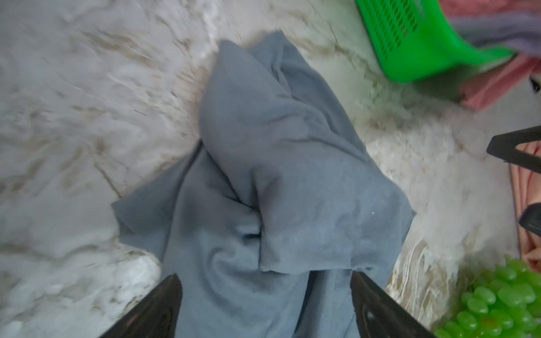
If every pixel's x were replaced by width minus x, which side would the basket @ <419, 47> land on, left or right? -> left
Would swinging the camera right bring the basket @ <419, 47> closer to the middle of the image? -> yes
